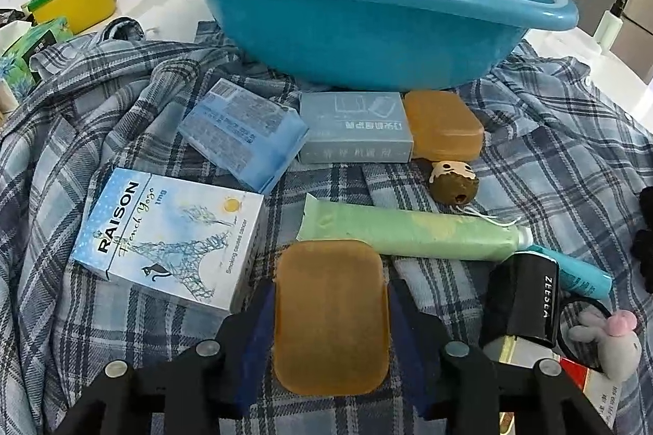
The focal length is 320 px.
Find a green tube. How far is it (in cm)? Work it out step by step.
Location: (411, 231)
Edges: (411, 257), (418, 211)
Span in pixels = √((418 − 411)² + (257 − 211)²) = 47 px
Physical span ≈ 2.2 cm
Distance from the camera = focal length × physical span / span in pixels = 320 × 2.2 / 47 = 15.0 cm
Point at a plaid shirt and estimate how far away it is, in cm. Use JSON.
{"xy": [567, 166], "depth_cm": 18.4}
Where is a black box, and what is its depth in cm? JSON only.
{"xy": [523, 301], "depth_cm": 11.2}
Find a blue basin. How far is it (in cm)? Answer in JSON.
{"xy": [359, 10], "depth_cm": 12.9}
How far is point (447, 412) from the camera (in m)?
0.060
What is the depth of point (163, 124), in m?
0.170
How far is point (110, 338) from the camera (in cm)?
11.5
